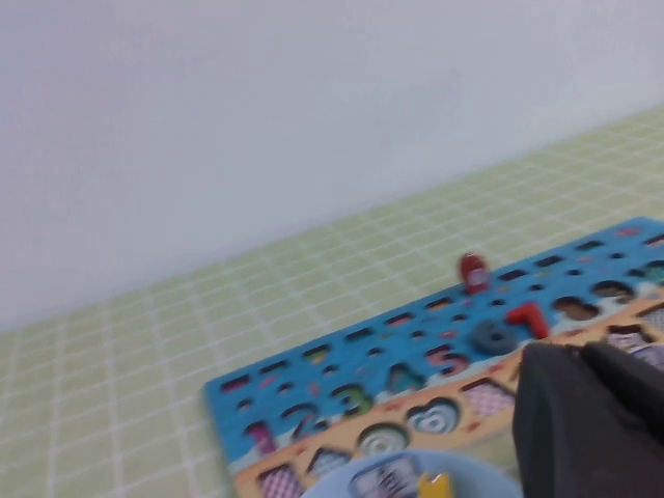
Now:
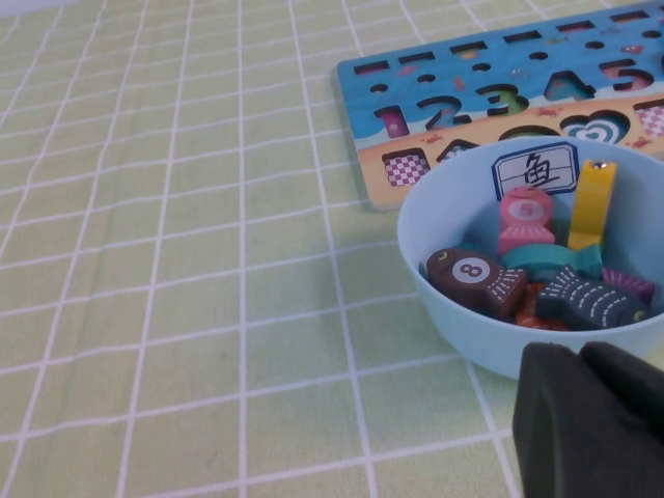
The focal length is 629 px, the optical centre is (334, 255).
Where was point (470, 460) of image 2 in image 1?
out of view
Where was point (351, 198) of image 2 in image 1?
out of view
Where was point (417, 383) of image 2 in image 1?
out of view
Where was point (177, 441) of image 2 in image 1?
out of view
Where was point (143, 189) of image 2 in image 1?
out of view
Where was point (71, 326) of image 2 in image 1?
out of view
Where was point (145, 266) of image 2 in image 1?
out of view
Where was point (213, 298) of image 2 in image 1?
out of view
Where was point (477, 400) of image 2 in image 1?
out of view
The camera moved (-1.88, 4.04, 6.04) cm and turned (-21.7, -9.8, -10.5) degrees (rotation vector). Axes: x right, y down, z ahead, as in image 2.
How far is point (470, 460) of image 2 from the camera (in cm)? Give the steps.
Match in image 1: out of view, so can't triangulate
Depth ~ 26.3 cm
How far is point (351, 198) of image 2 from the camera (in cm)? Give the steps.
Match in image 1: out of view, so can't triangulate
Depth ~ 40.5 cm
